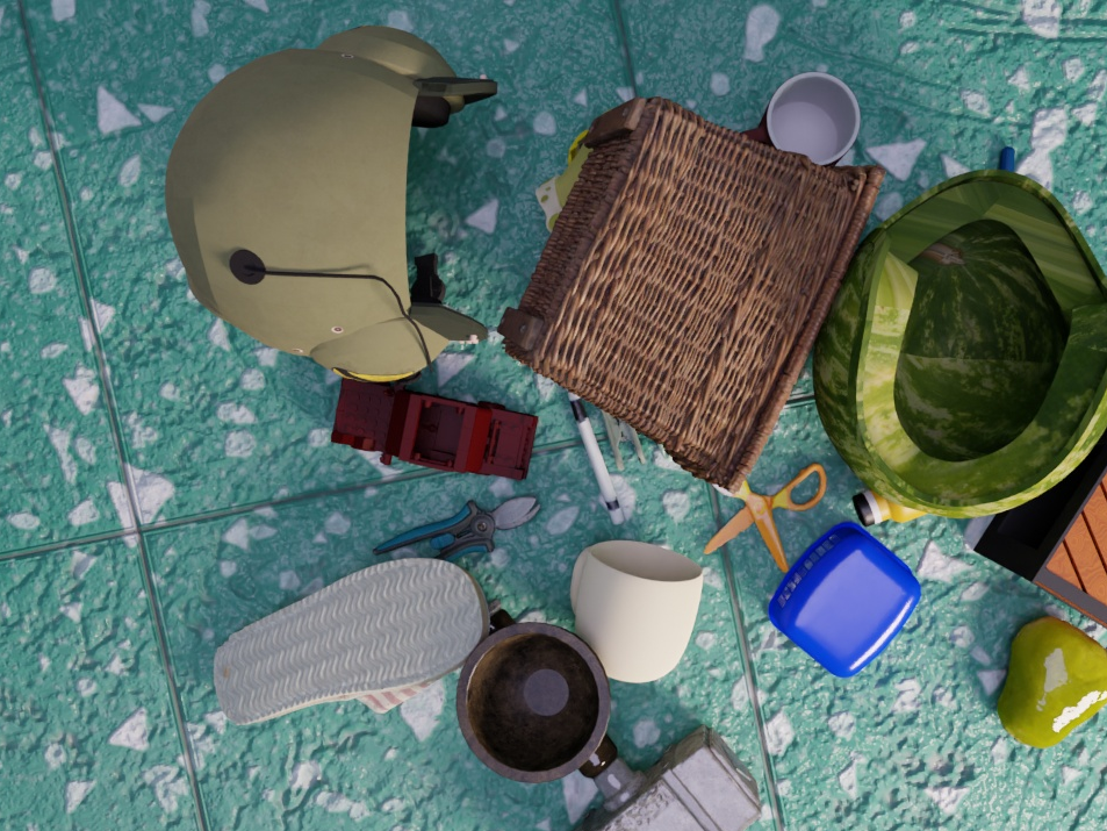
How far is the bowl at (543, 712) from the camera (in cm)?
84.5
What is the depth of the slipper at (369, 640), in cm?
89.6
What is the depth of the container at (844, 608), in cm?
89.4
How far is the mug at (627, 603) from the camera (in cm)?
88.6
